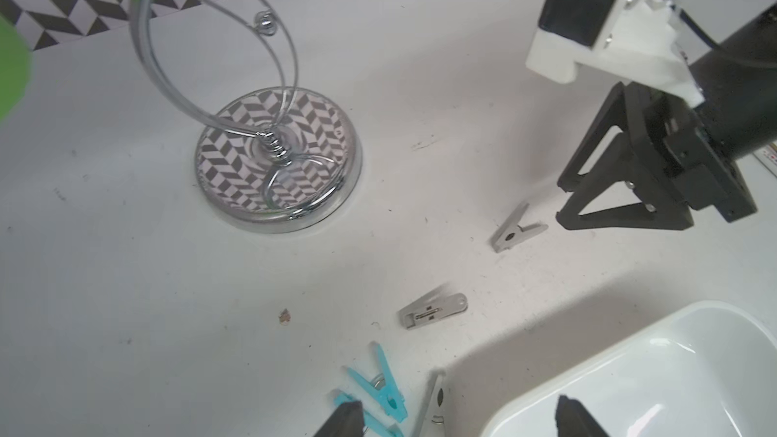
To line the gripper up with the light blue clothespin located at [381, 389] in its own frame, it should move 4.2 centimeters to the left and 14.3 centimeters down.
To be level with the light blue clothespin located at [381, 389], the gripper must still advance 11.0 centimeters.
